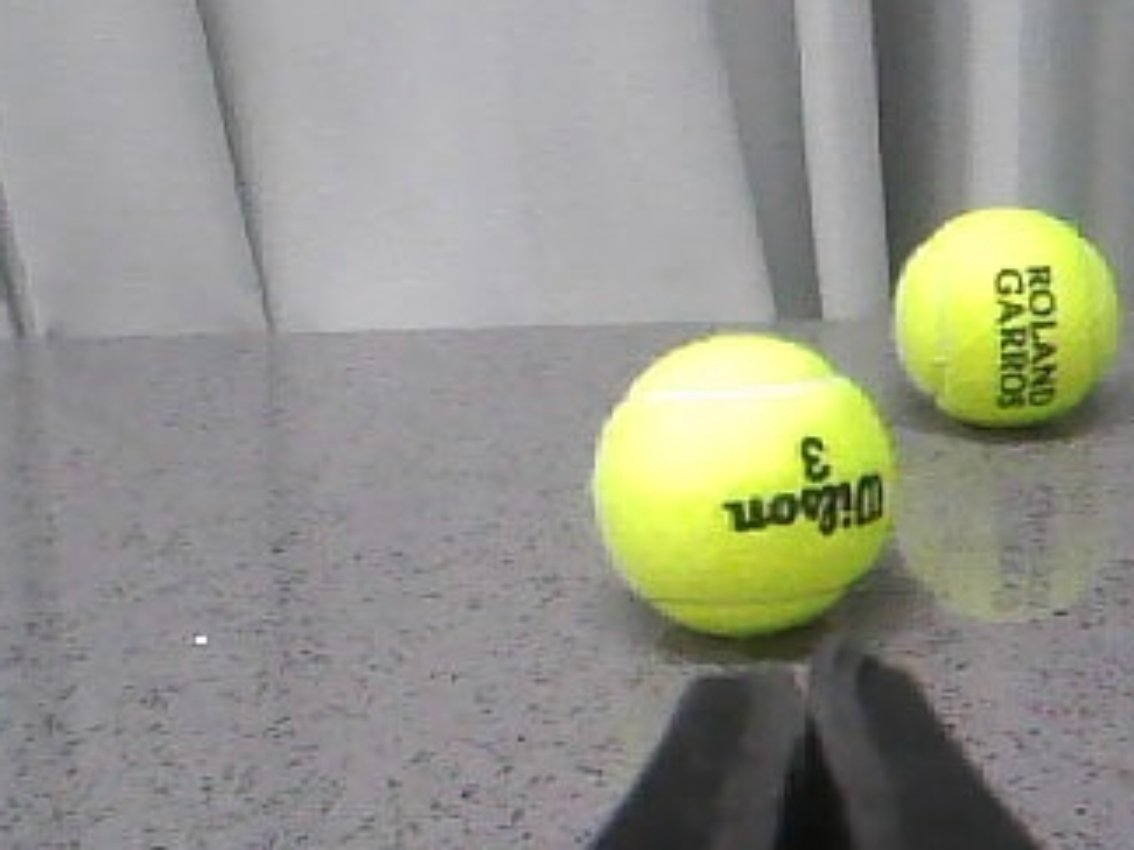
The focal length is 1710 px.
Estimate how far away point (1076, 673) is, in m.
0.373
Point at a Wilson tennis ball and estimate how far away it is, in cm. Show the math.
Pixel: (743, 463)
Endpoints: (635, 592), (845, 382)
Apparent span = √((845 − 635)² + (592 − 382)²) = 297 px
Real span ≈ 6.6 cm
Depth = focal length × real span / apparent span = 1710 × 6.6 / 297 = 38.0 cm
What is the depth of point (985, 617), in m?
0.402
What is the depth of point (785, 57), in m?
0.647
